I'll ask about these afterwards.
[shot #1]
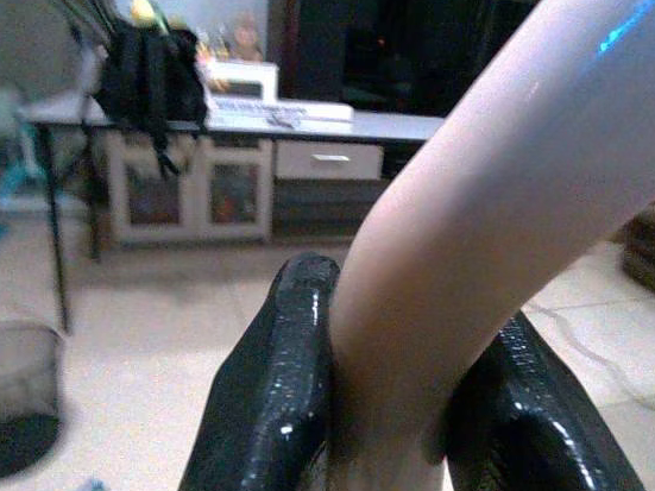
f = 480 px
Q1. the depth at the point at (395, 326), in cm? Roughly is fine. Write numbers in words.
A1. Six centimetres

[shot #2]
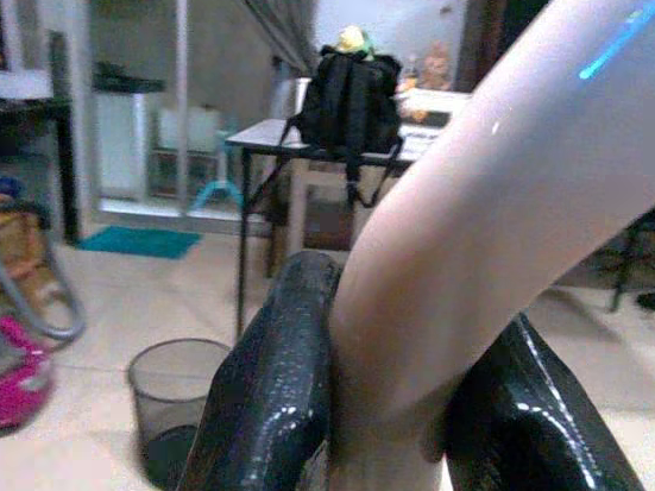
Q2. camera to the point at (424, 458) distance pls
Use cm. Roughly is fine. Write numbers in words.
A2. Eight centimetres

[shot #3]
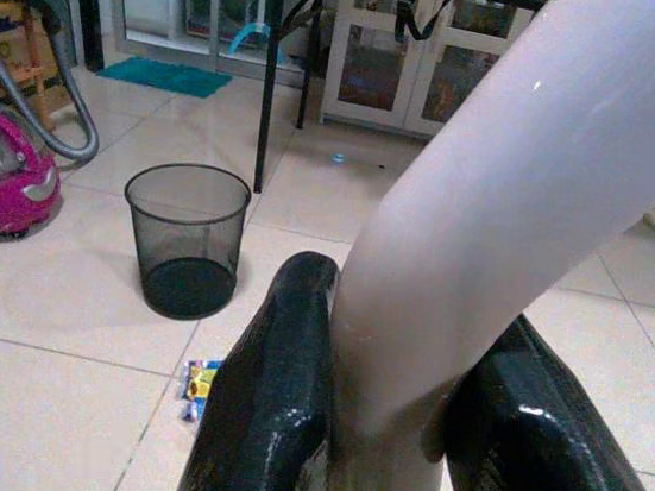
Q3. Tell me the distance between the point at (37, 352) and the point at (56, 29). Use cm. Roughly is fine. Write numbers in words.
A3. Eighty-four centimetres

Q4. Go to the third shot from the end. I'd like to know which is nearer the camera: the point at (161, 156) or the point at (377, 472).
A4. The point at (377, 472)

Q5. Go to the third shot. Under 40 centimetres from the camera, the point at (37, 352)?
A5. No

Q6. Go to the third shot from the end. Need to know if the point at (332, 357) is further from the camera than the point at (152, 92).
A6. No

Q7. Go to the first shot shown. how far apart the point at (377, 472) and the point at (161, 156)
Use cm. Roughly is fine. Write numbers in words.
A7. One hundred twenty-one centimetres

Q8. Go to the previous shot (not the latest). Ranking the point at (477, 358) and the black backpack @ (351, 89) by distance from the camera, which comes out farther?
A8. The black backpack @ (351, 89)

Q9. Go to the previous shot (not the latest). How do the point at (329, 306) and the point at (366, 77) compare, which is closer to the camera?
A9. The point at (329, 306)

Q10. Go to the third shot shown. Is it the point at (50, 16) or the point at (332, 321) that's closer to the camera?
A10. The point at (332, 321)

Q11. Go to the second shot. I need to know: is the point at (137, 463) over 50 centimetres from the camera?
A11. Yes

